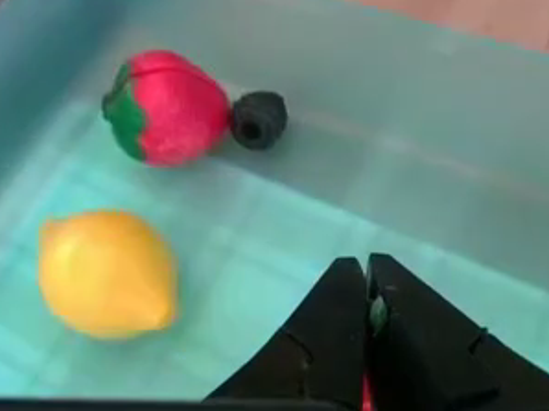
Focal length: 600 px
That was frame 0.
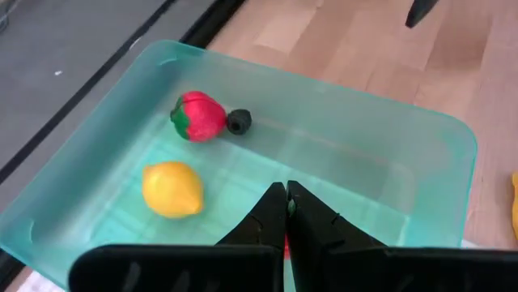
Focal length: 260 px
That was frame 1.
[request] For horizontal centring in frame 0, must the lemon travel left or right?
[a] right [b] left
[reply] a
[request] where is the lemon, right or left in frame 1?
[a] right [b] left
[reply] b
